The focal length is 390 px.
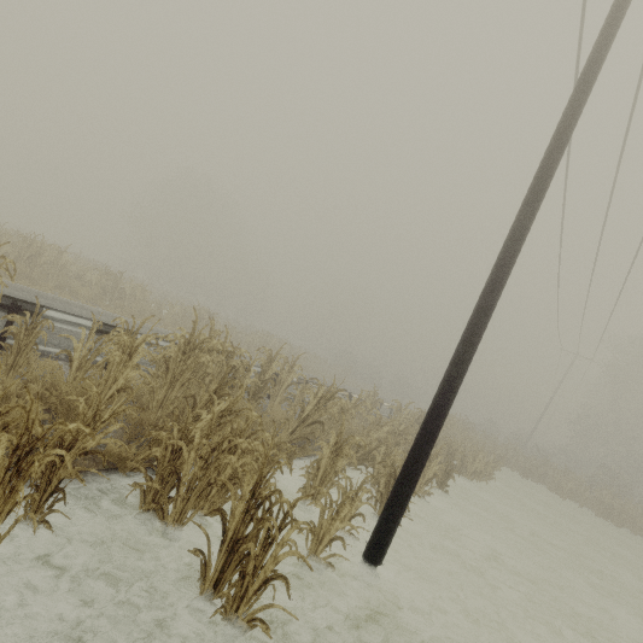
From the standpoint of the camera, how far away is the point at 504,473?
2796 cm

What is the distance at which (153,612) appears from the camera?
3.50 meters

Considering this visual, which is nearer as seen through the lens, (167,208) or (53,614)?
(53,614)

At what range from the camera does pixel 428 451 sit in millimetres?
5662

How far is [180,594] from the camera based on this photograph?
12.7 ft

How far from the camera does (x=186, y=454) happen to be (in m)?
4.30

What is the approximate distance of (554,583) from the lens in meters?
10.3

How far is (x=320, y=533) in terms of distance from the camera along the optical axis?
506cm

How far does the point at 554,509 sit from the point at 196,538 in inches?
968

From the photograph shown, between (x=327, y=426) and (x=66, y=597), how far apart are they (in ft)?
25.1

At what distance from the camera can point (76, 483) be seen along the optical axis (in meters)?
4.31

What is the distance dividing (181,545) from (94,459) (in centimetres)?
153

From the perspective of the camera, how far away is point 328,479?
21.9 ft

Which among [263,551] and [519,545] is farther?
[519,545]

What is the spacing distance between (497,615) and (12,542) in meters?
7.56

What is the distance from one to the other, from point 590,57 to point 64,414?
9.03 meters

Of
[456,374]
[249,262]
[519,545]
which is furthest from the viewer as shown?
[249,262]

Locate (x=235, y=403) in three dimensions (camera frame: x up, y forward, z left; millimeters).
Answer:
(-1104, 5129, 1170)

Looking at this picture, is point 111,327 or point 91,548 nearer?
point 91,548

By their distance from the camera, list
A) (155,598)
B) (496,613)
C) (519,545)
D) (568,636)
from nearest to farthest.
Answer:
(155,598), (496,613), (568,636), (519,545)
